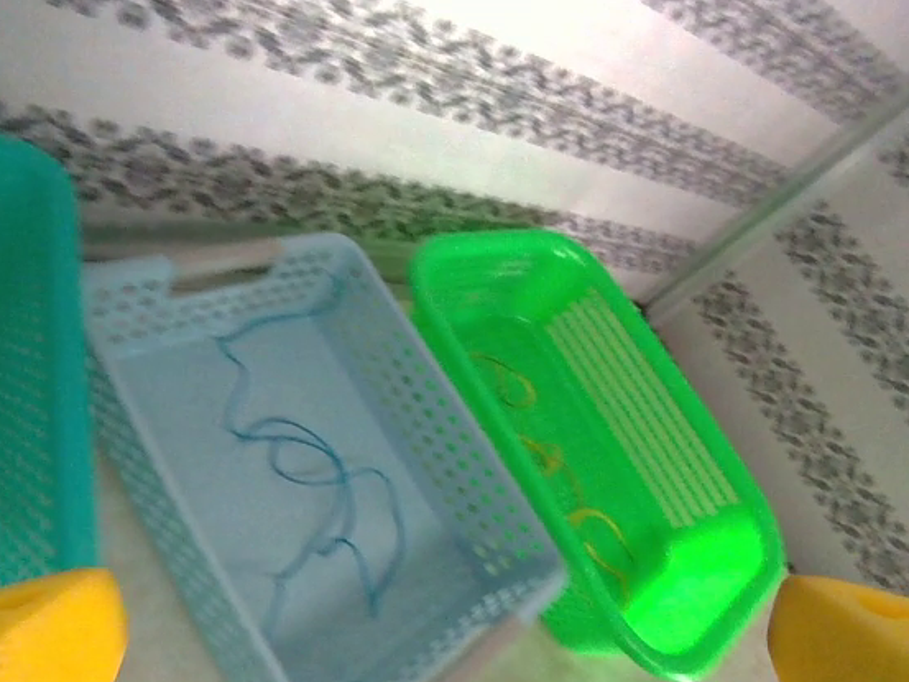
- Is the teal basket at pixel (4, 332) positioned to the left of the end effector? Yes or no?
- yes
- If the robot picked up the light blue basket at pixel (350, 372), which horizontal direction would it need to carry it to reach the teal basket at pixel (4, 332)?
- left
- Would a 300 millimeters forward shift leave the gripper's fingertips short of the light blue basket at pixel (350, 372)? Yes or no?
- yes
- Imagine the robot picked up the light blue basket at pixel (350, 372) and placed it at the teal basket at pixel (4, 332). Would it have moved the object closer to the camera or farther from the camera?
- closer
